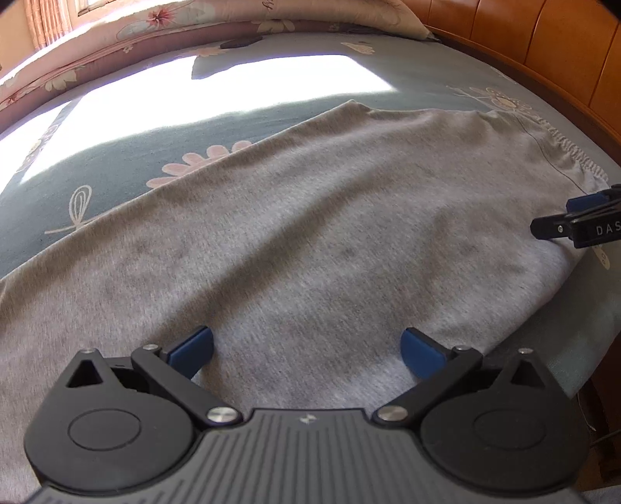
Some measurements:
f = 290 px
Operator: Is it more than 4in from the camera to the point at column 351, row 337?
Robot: yes
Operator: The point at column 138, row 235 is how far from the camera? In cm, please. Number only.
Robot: 18.7
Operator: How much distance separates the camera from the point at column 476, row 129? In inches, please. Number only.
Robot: 10.7
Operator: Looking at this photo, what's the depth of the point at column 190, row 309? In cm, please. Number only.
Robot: 15.3
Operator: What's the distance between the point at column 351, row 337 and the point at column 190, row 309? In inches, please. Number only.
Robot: 3.5
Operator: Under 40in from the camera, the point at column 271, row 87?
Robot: yes
